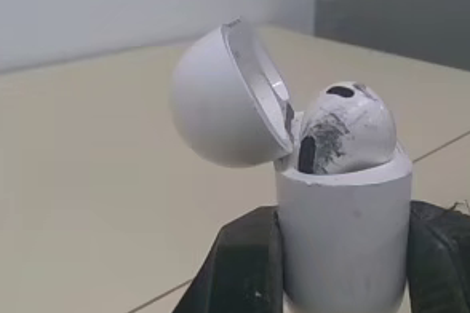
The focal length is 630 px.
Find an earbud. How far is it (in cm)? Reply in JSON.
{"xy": [349, 133], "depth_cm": 8.6}
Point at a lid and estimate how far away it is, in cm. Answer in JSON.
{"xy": [227, 93], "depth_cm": 8.8}
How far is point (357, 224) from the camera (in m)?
0.083
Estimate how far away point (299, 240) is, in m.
0.086
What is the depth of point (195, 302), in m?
0.071
